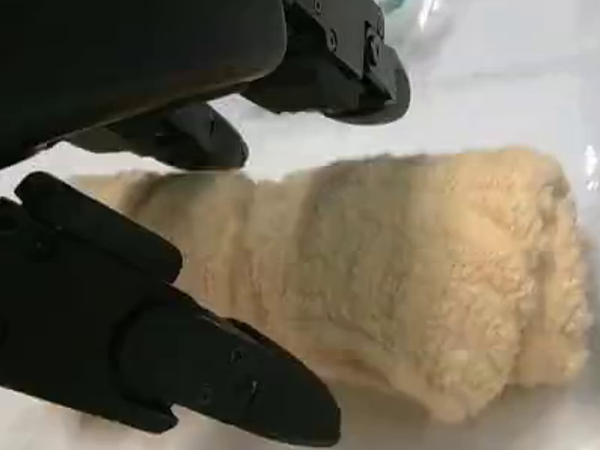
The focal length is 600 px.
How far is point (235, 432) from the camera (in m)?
0.175
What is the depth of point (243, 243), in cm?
14.6
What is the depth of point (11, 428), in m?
0.214
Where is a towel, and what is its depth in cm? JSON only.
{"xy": [424, 278], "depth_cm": 12.6}
